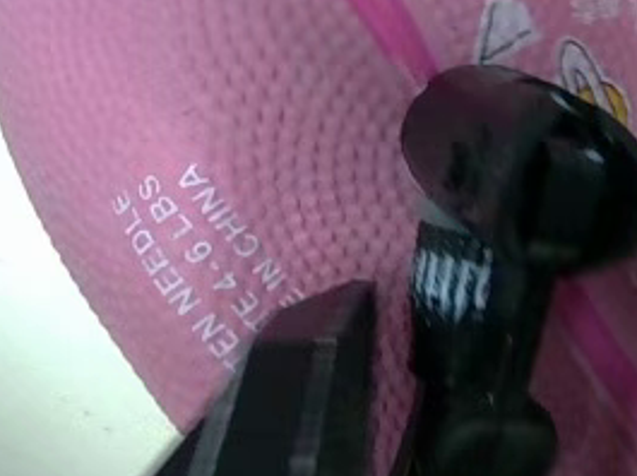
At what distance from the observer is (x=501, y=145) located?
0.275 ft

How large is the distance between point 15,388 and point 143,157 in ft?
0.302

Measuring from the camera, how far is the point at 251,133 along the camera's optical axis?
10.8 cm

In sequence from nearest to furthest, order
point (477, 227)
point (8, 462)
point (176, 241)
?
point (477, 227) → point (176, 241) → point (8, 462)

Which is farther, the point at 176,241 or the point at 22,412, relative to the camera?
the point at 22,412

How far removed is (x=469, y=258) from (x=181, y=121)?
0.129 feet

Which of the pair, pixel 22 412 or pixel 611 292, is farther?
pixel 22 412

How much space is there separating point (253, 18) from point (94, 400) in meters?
0.103

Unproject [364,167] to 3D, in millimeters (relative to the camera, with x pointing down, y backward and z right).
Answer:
(-8, -106, 5)

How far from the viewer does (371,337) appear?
9.5cm

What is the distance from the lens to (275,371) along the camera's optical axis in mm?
80

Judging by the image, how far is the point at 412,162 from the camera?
97mm

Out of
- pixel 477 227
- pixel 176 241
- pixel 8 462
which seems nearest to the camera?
pixel 477 227

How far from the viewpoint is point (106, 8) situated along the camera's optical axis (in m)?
0.115

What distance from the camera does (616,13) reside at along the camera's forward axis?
109 mm

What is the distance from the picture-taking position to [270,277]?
0.354 feet

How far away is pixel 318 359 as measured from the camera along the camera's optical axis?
81mm

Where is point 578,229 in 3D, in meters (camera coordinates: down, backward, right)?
(-0.001, -0.083, 0.023)

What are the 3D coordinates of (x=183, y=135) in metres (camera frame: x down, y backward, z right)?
(-0.012, -0.110, -0.015)

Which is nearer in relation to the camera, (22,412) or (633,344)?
(633,344)

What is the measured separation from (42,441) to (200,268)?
8.8 cm

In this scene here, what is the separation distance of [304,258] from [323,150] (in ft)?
0.040

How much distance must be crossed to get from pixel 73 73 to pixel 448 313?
5.6cm
